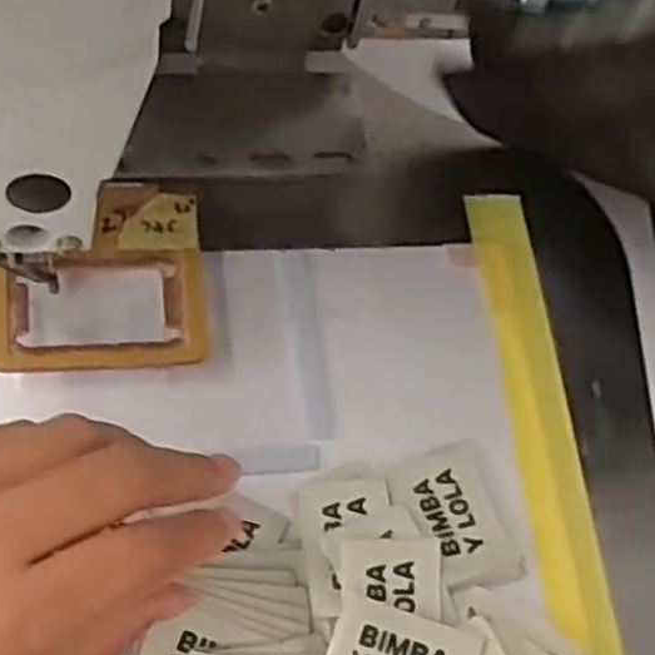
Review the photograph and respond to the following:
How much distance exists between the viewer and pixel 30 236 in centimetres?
27.7

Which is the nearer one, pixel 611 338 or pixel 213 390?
pixel 213 390

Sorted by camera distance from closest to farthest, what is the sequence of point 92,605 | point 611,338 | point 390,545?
point 92,605 < point 390,545 < point 611,338

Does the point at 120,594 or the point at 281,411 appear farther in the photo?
the point at 281,411

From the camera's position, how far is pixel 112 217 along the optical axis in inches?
14.08

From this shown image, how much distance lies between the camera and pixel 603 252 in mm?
418

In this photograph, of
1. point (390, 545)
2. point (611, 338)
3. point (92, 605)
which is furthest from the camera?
point (611, 338)

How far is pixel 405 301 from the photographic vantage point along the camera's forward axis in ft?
1.276

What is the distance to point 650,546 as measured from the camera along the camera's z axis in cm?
35.5

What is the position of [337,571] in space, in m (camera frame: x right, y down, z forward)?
(0.004, 0.086, 0.316)

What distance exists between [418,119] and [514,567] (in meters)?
0.199

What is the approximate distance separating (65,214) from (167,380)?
3.98 inches

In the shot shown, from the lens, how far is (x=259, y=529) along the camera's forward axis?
0.324m

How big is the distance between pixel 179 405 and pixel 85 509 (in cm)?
13.3

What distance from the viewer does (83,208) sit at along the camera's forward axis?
0.263 meters

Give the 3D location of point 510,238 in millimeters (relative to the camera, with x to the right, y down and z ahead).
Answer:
(74, -34, 409)

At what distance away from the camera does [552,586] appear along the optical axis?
337 mm

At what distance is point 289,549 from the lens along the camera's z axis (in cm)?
32.2

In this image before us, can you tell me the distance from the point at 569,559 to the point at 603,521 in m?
0.022

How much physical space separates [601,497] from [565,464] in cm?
1.8

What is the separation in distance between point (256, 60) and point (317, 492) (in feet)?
0.601

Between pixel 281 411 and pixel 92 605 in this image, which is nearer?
pixel 92 605

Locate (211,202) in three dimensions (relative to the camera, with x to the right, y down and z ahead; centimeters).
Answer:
(-5.2, -5.3, 40.8)
